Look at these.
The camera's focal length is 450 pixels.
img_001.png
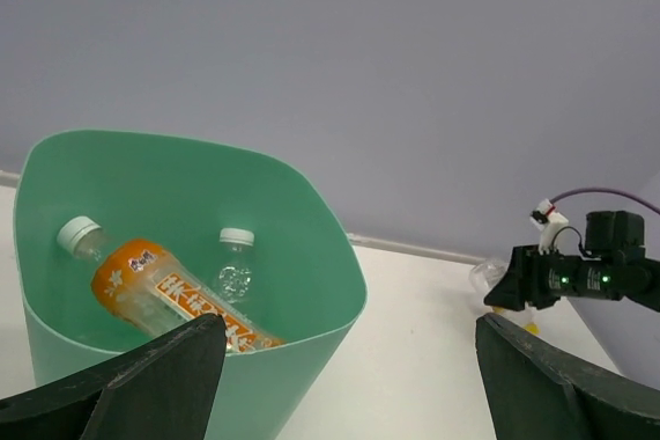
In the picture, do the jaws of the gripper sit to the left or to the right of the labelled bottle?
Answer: Right.
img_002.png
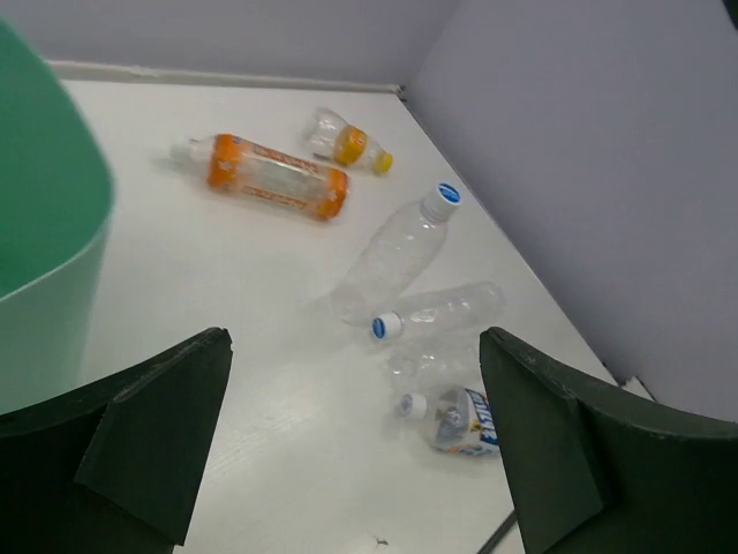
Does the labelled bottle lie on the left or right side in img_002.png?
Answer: Left.
